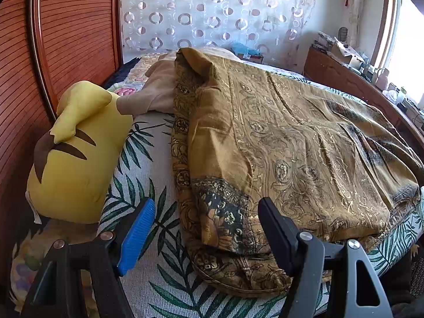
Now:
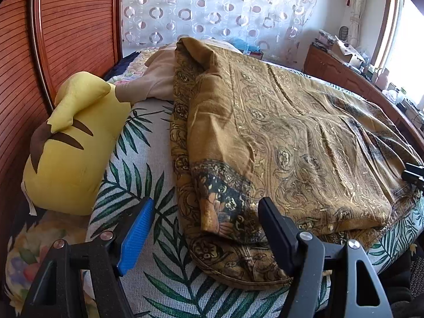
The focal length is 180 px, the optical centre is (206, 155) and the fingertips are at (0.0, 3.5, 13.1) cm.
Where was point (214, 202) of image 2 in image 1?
[214, 218]
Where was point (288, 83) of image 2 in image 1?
[287, 91]
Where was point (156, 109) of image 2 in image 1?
[158, 122]
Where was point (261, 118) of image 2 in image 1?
[260, 130]
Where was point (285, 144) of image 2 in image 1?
[283, 157]
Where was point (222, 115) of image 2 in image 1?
[222, 129]
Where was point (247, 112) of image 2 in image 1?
[246, 124]
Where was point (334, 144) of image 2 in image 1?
[332, 153]
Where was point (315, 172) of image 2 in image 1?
[313, 183]
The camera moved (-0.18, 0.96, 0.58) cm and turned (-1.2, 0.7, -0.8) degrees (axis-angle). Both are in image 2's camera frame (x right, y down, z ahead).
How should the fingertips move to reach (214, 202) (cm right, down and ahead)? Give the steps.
In image 1: (214, 218)
Lens distortion: too large to triangulate
Depth by eye ≈ 10.6 cm
Right of the camera = (x - centre x) * depth / focal length = (214 - 206) * 10.6 / 180 = 0.5 cm
Down from the camera = (y - centre y) * depth / focal length = (202 - 155) * 10.6 / 180 = 2.8 cm
From the fingertips = (right, down, depth) - fingertips = (0.5, 2.8, 10.6) - (0.0, 3.5, 13.1) = (0.5, -0.7, -2.5) cm
Between the fingers? maybe
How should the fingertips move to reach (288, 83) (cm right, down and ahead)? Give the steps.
In image 1: (287, 91)
Lens distortion: too large to triangulate
Depth by eye ≈ 23.7 cm
Right of the camera ≈ 12.5 cm
Down from the camera ≈ -10.8 cm
From the fingertips = (right, down, depth) - fingertips = (12.5, -10.8, 23.7) - (0.0, 3.5, 13.1) = (12.5, -14.3, 10.6) cm
Between the fingers? no
